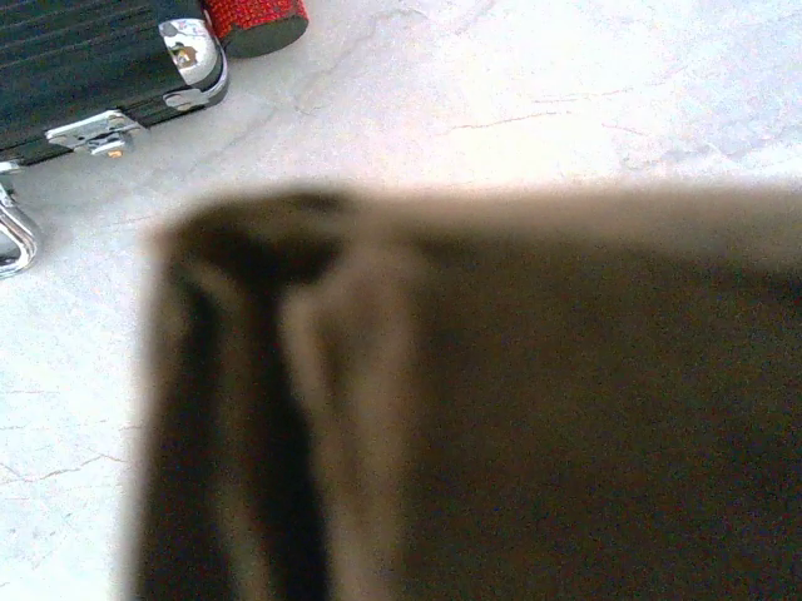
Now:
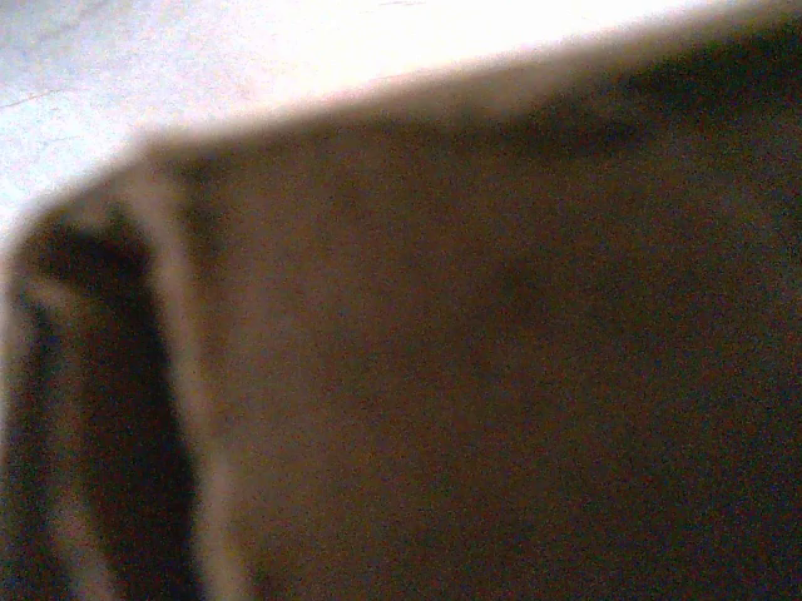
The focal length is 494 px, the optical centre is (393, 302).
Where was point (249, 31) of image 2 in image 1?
[342, 152]
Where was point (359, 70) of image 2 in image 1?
[430, 178]
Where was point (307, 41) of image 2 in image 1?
[388, 157]
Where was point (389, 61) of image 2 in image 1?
[455, 170]
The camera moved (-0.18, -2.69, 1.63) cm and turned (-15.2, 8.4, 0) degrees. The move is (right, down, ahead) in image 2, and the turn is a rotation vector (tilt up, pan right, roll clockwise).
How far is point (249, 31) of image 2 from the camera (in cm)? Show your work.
Match in image 1: (342, 152)
Lens distortion: small
Corrected for the turn = (342, 152) rotated by (15.2, -8.4, 0) degrees = (255, -15)
Disparity in y = -15 - 31 = -46 px
Pixels from centre = -15 - 302 = -317 px
Depth = (focal length * move down - pixels from centre * move ahead) / disparity = (494 * (-2.69) - (-317) * 1.63) / (-46) = (-1328.86 - (-516.71)) / (-46) = -812.15 / (-46) = 17.7 cm
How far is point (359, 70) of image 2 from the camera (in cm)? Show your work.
Match in image 1: (430, 178)
Lens distortion: small
Corrected for the turn = (430, 178) rotated by (15.2, -8.4, 0) degrees = (357, 25)
Disparity in y = 25 - 70 = -45 px
Pixels from centre = 25 - 302 = -277 px
Depth = (focal length * move down - pixels from centre * move ahead) / disparity = (494 * (-2.69) - (-277) * 1.63) / (-45) = (-1328.86 - (-451.51)) / (-45) = -877.35 / (-45) = 19.5 cm
